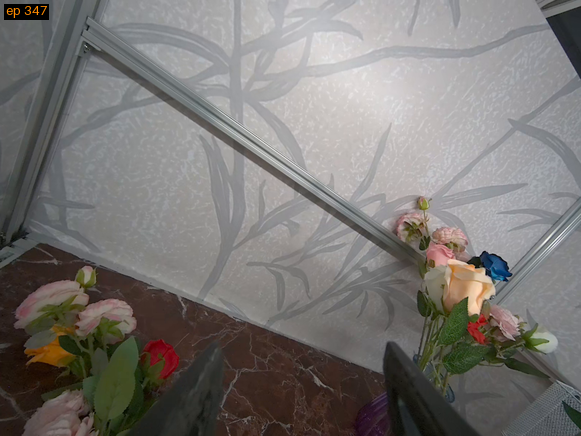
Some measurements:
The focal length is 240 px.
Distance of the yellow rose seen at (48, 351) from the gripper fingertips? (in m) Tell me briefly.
0.434 m, roughly.
